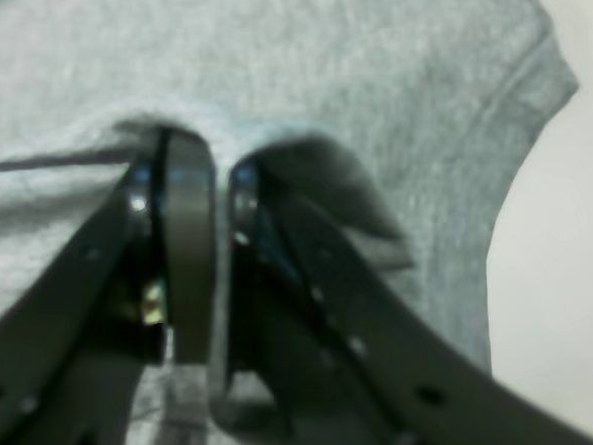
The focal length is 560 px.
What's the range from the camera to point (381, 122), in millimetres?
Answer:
192
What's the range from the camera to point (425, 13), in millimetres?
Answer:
205
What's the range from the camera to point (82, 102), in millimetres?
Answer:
199
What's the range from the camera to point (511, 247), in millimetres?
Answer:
188
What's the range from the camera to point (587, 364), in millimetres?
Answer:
181
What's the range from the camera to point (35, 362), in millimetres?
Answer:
61
